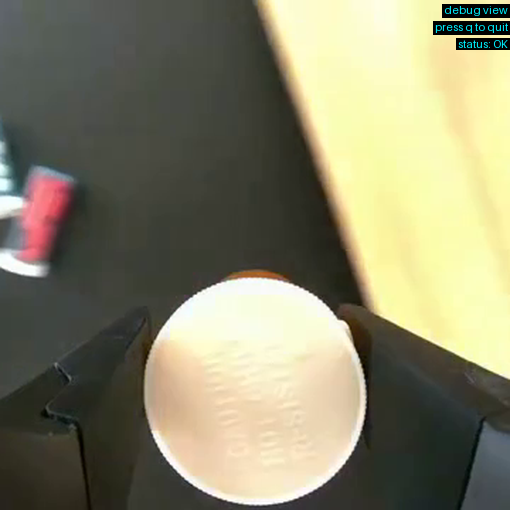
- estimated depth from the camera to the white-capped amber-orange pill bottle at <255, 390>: 9 cm
